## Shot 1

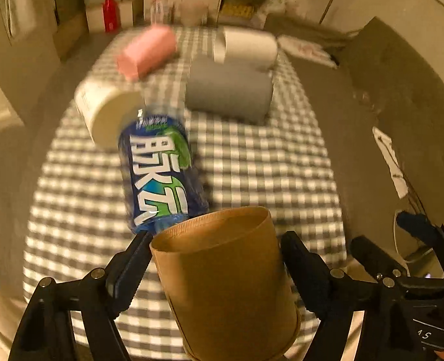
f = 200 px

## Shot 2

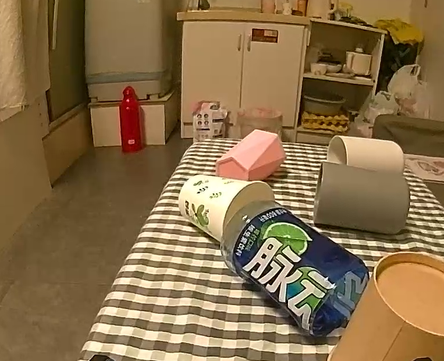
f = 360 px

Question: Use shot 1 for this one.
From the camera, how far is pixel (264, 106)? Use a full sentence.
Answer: From the lens, pixel (264, 106) is about 8.9 inches away.

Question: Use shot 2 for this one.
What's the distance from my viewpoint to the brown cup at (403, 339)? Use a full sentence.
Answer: The depth of the brown cup at (403, 339) is 6.0 inches.

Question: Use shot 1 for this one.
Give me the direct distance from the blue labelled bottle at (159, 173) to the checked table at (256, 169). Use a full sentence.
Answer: The 3D distance between the blue labelled bottle at (159, 173) and the checked table at (256, 169) comes to 5.0 inches.

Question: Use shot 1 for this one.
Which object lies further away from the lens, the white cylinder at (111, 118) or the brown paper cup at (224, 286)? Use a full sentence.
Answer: Of the white cylinder at (111, 118) and the brown paper cup at (224, 286), the one with the larger depth is the white cylinder.

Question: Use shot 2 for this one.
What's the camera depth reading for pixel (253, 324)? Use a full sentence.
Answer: Pixel (253, 324) sits 10.2 inches from the camera.

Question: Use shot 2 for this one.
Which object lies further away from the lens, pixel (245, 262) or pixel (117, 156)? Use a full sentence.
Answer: Comparing how far pixel (245, 262) and pixel (117, 156) are from the camera, the farther is pixel (117, 156).

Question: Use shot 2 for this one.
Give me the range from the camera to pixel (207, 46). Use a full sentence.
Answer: Looking through the camera, pixel (207, 46) is about 79.5 inches away.

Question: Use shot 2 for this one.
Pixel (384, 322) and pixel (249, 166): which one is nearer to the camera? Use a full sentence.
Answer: Out of pixel (384, 322) and pixel (249, 166), closest to the camera is pixel (384, 322).

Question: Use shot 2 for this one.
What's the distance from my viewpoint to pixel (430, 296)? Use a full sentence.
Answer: The scene depth at pixel (430, 296) is 6.8 inches.

